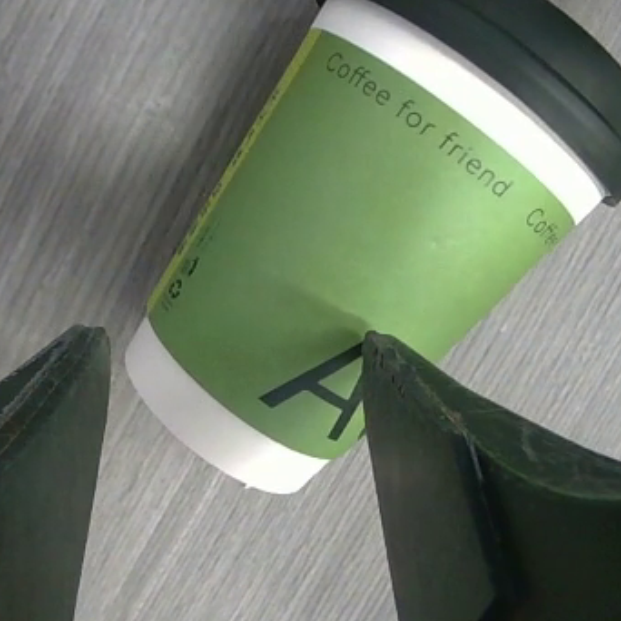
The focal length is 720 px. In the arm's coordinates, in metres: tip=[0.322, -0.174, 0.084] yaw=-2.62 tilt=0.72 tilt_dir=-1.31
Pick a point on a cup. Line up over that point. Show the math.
Cup: pixel (443, 126)
Where the gripper would land: (227, 335)
Gap right in the image ~ 0.040 m
Gap up in the image ~ 0.046 m
Image right, in the arm's axes = (cos(yaw), sin(yaw)) = (cos(-2.62), sin(-2.62)) = (-0.867, -0.498)
Image up, in the arm's axes = (-sin(yaw), cos(yaw)) = (0.498, -0.867)
Move = gap right * image right + gap up * image up = 0.040 * (-0.867, -0.498) + 0.046 * (0.498, -0.867) = (-0.012, -0.060) m
New position = tip + move = (0.322, -0.174) + (-0.012, -0.060) = (0.310, -0.234) m
Distance to move = sqrt((-0.012)**2 + (-0.060)**2) = 0.061 m
Lined up before the move (within 0.02 m)? 0.061 >= 0.02, so no
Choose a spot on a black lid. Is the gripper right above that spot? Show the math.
Black lid: pixel (463, 0)
Where the gripper would land: (227, 335)
Gap right in the image ~ 0.045 m
Gap up in the image ~ 0.070 m
Image right, in the arm's axes = (cos(yaw), sin(yaw)) = (cos(-2.62), sin(-2.62)) = (-0.867, -0.498)
Image up, in the arm's axes = (-sin(yaw), cos(yaw)) = (0.498, -0.867)
Move = gap right * image right + gap up * image up = 0.045 * (-0.867, -0.498) + 0.070 * (0.498, -0.867) = (-0.004, -0.083) m
New position = tip + move = (0.322, -0.174) + (-0.004, -0.083) = (0.318, -0.257) m
Distance to move = sqrt((-0.004)**2 + (-0.083)**2) = 0.083 m
Lined up (within 0.02 m)? 0.083 >= 0.02, so no
